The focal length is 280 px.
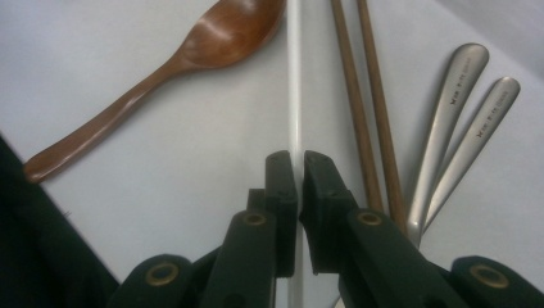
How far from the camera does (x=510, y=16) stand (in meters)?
0.155

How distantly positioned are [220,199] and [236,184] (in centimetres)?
1.3

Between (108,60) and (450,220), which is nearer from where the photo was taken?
(450,220)

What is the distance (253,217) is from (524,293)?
5.4 centimetres

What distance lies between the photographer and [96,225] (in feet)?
0.536

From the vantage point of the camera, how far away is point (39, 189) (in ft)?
0.554

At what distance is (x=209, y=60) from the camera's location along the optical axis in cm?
15.4

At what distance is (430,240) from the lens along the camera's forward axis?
0.146m

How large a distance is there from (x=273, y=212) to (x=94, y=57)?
0.171 meters

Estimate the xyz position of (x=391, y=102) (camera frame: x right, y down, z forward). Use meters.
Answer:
(0.067, -0.029, 0.156)

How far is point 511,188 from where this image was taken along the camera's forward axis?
0.145 metres

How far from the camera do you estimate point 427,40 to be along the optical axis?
6.22 inches

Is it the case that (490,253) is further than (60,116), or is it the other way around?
(60,116)

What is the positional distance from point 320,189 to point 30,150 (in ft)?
0.626

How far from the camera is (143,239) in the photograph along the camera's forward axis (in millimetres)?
160

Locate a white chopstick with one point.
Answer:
(293, 96)

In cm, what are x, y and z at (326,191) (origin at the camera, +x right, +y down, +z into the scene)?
(1.5, 1.0, 7.5)
